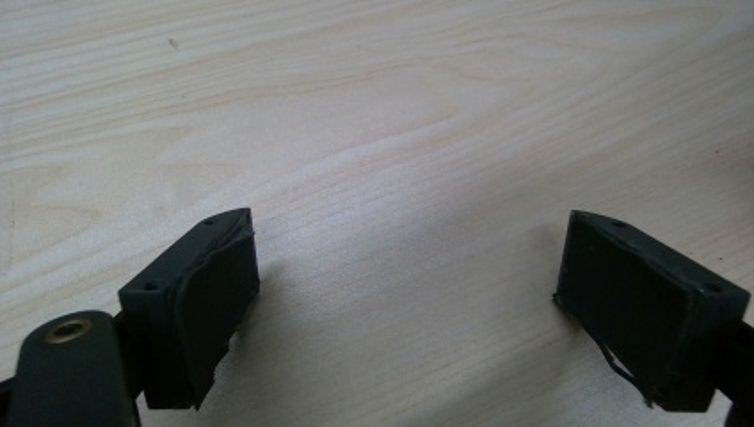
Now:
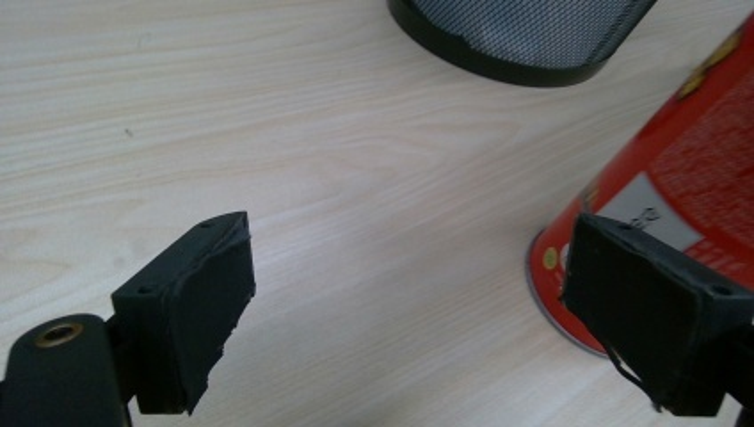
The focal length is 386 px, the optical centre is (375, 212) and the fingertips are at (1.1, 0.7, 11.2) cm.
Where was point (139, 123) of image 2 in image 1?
[186, 31]
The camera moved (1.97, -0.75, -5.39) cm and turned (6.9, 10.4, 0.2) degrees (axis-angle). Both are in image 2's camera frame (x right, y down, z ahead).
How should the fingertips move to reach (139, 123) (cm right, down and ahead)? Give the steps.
Match in image 1: (186, 31)
Lens distortion: small
Corrected for the turn = (186, 31) rotated by (-6.9, -10.4, -0.2) degrees = (102, 69)
Disparity in y = 69 - 123 = -54 px
Pixels from centre = 69 - 212 = -143 px
Depth = (focal length * move down - pixels from centre * move ahead) / disparity = (386 * (-0.75) - (-143) * (-5.39)) / (-54) = (-289.5 - 770.77) / (-54) = -1060.27 / (-54) = 19.6 cm
Right of the camera = (x - centre x) * depth / focal length = (139 - 375) * 19.6 / 386 = -12.0 cm
Down from the camera = (y - centre y) * depth / focal length = (123 - 212) * 19.6 / 386 = -4.5 cm
From the fingertips = (right, down, depth) - fingertips = (-12.0, -4.5, 19.6) - (1.1, 0.7, 11.2) = (-13.1, -5.2, 8.4) cm
If I closed now, would that point be between the fingertips? no
